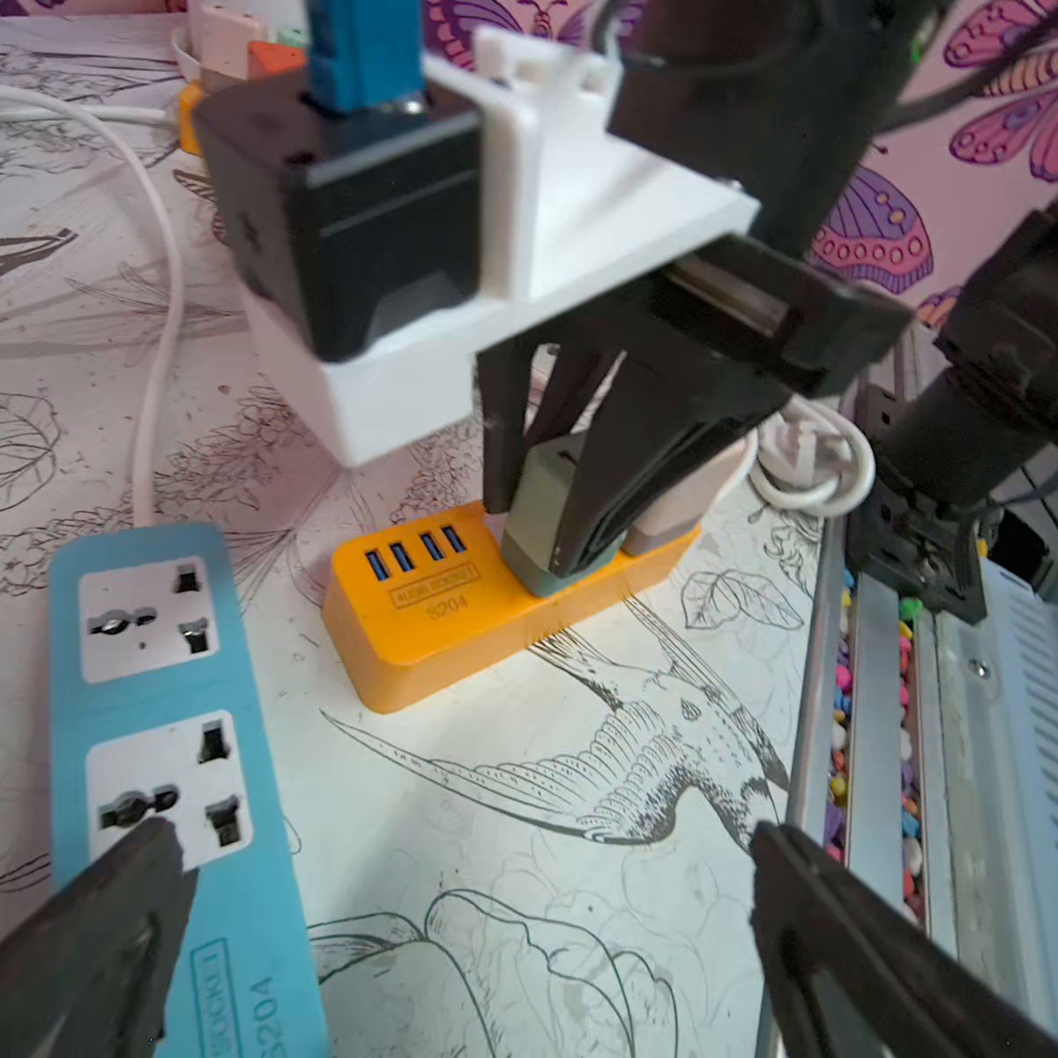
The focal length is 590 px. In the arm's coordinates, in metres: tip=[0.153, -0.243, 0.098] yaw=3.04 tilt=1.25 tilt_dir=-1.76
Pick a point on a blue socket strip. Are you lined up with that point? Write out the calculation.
Blue socket strip: pixel (157, 696)
Spot straight below the gripper: (389, 964)
Gap right in the picture: about -0.070 m
Gap up in the picture: about 0.047 m
Picture right, in the arm's axes = (cos(yaw), sin(yaw)) = (cos(3.04), sin(3.04)) = (-0.995, 0.101)
Picture up, in the arm's axes = (-sin(yaw), cos(yaw)) = (-0.101, -0.995)
Move = gap right * picture right + gap up * picture up = -0.070 * (-0.995, 0.101) + 0.047 * (-0.101, -0.995) = (0.065, -0.054) m
Goal = tip + move = (0.153, -0.243) + (0.065, -0.054) = (0.218, -0.297) m
Length of the move = sqrt(0.065^2 + (-0.054)^2) = 0.085 m
Lined up (within 0.02 m)? 0.085 >= 0.02, so no
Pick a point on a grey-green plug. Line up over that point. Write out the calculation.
Grey-green plug: pixel (537, 540)
Spot straight below the gripper: (389, 964)
Gap right in the picture: about 0.028 m
Gap up in the picture: about 0.096 m
Picture right, in the arm's axes = (cos(yaw), sin(yaw)) = (cos(3.04), sin(3.04)) = (-0.995, 0.101)
Picture up, in the arm's axes = (-sin(yaw), cos(yaw)) = (-0.101, -0.995)
Move = gap right * picture right + gap up * picture up = 0.028 * (-0.995, 0.101) + 0.096 * (-0.101, -0.995) = (-0.038, -0.093) m
Goal = tip + move = (0.153, -0.243) + (-0.038, -0.093) = (0.115, -0.336) m
Length of the move = sqrt((-0.038)^2 + (-0.093)^2) = 0.100 m
Lined up before the move (within 0.02 m)? 0.100 >= 0.02, so no
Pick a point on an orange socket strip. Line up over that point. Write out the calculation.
Orange socket strip: pixel (433, 632)
Spot straight below the gripper: (389, 964)
Gap right in the picture: about 0.001 m
Gap up in the picture: about 0.077 m
Picture right, in the arm's axes = (cos(yaw), sin(yaw)) = (cos(3.04), sin(3.04)) = (-0.995, 0.101)
Picture up, in the arm's axes = (-sin(yaw), cos(yaw)) = (-0.101, -0.995)
Move = gap right * picture right + gap up * picture up = 0.001 * (-0.995, 0.101) + 0.077 * (-0.101, -0.995) = (-0.009, -0.077) m
Goal = tip + move = (0.153, -0.243) + (-0.009, -0.077) = (0.144, -0.320) m
Length of the move = sqrt((-0.009)^2 + (-0.077)^2) = 0.078 m
Lined up before the move (within 0.02 m)? 0.078 >= 0.02, so no
